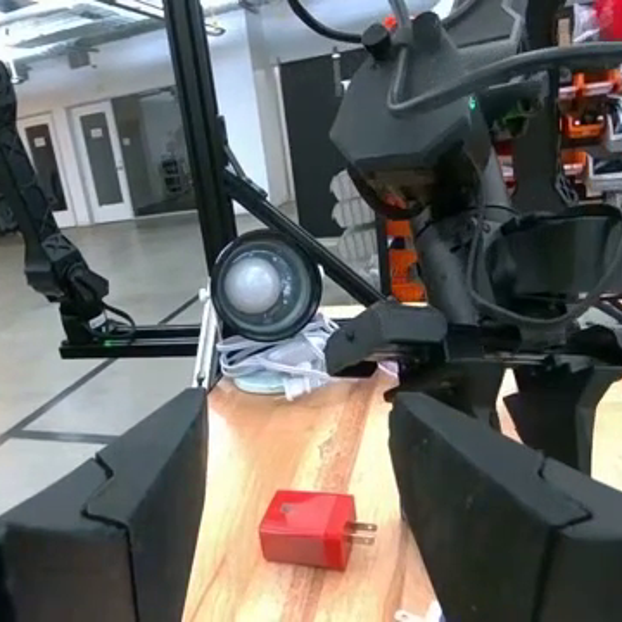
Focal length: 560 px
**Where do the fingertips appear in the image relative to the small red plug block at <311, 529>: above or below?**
above

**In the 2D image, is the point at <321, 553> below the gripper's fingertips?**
yes

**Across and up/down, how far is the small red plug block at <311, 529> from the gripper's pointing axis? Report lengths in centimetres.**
3.4 centimetres to the right / 19.9 centimetres down

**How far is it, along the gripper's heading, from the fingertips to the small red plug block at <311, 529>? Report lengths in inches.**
~7.4 inches

